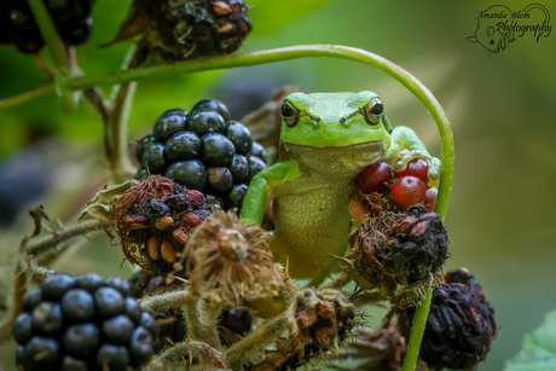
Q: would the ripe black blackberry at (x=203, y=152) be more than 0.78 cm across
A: yes
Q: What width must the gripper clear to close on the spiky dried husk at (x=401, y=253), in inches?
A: About 0.5 in.
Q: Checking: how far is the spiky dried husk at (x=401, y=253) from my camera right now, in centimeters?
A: Looks like 9.1 cm.
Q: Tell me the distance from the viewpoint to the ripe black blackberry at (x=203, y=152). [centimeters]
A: It's 10.9 cm away.
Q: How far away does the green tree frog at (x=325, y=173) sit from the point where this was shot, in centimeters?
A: I'd estimate 11.2 cm.
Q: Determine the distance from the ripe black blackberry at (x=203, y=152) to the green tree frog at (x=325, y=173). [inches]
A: Close to 0.7 in.
